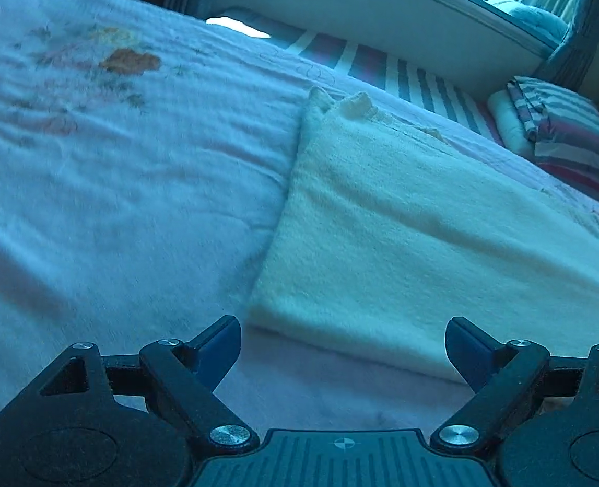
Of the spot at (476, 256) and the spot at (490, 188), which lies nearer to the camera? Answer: the spot at (476, 256)
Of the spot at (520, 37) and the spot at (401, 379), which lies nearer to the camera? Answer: the spot at (401, 379)
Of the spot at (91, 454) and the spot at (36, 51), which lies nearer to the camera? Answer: the spot at (91, 454)
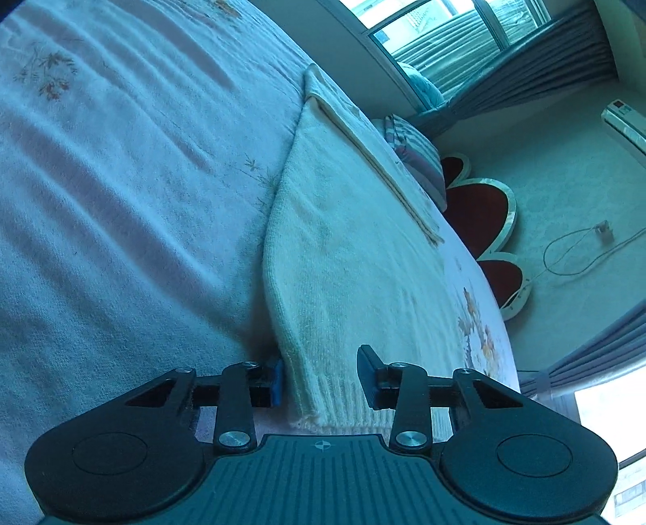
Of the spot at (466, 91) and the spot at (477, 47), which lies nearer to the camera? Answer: the spot at (466, 91)
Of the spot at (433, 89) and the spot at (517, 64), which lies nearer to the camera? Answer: the spot at (517, 64)
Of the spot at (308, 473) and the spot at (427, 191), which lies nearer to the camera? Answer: the spot at (308, 473)
